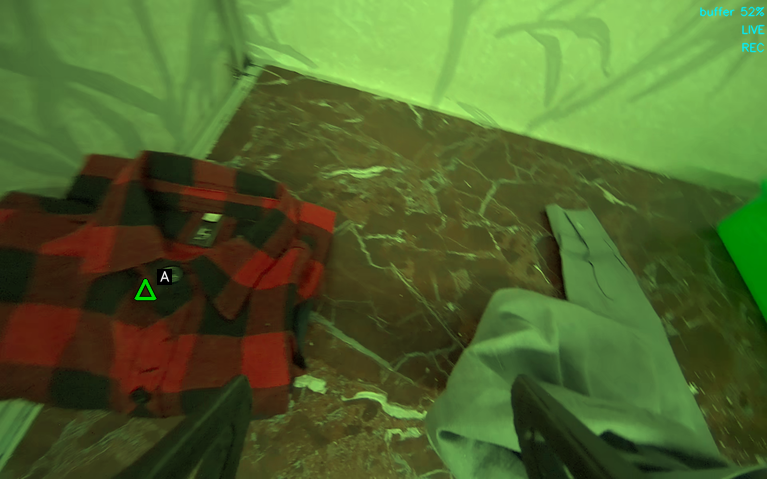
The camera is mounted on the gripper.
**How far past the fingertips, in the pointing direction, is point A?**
11.1 centimetres

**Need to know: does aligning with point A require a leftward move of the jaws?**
yes

